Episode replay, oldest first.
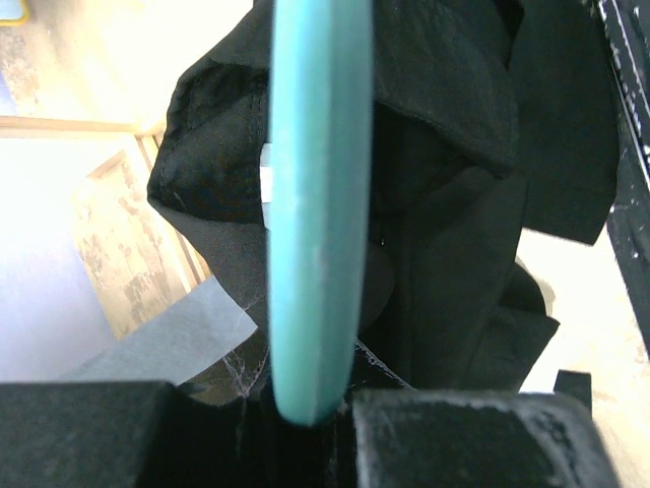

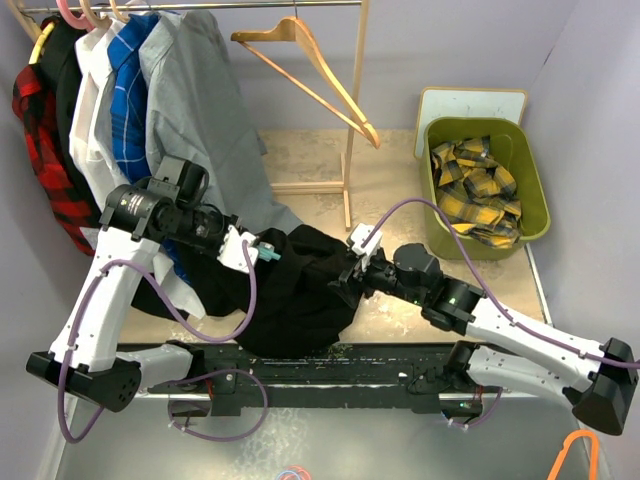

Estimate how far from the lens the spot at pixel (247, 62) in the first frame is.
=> 11.3 cm
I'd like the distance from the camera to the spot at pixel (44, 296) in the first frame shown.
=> 59.9 cm
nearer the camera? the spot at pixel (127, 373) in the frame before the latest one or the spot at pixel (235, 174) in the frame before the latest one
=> The spot at pixel (235, 174) in the frame before the latest one
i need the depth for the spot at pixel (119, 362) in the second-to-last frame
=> 39.0 cm
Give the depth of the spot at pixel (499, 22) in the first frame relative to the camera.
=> 27.7 cm
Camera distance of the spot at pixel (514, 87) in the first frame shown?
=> 29.2 cm
